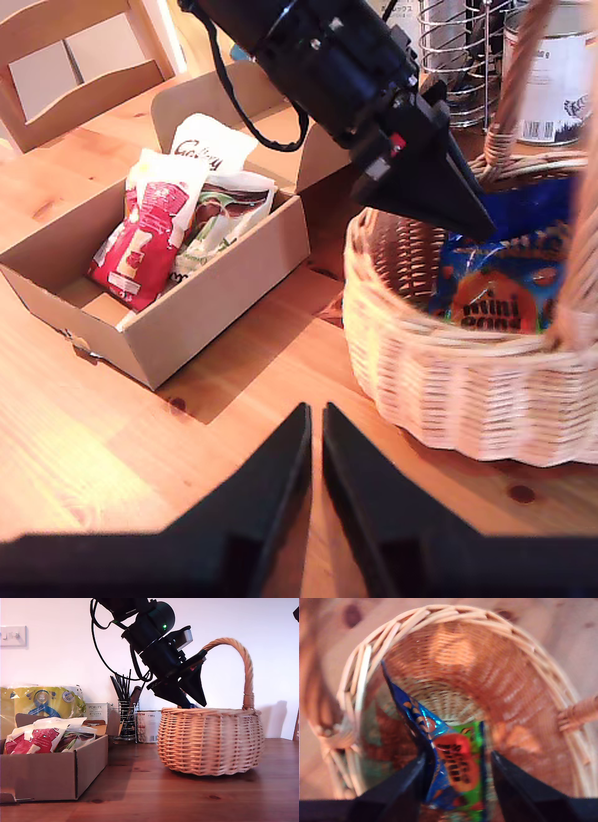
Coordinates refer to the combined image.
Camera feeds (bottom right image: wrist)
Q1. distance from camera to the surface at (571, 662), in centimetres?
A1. The surface at (571, 662) sits about 33.1 centimetres away.

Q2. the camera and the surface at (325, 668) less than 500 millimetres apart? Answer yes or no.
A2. Yes.

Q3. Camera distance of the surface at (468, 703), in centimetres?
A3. I'd say 25.7 centimetres.

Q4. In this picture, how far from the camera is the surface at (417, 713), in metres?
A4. Looks like 0.164 metres.

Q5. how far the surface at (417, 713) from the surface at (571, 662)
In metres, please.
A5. roughly 0.282 metres

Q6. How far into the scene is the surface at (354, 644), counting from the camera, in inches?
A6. The depth is 11.2 inches.

